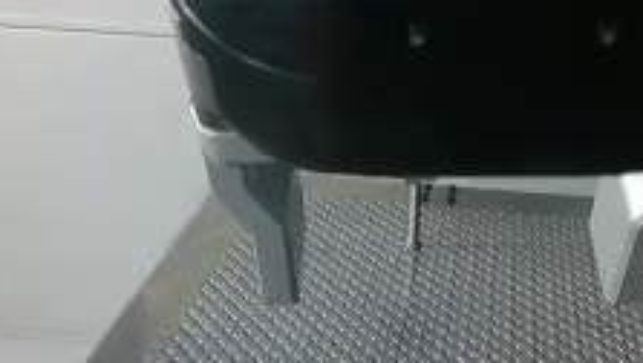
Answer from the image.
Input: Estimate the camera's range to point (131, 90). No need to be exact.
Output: around 6ft
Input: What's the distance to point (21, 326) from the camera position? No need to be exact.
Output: around 7ft
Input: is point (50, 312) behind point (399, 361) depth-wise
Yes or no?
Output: yes
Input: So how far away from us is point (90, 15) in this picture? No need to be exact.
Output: around 6ft
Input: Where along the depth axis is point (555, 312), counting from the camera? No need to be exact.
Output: around 3ft
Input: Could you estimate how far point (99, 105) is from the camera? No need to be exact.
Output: around 6ft
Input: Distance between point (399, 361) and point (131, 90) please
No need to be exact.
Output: around 4ft
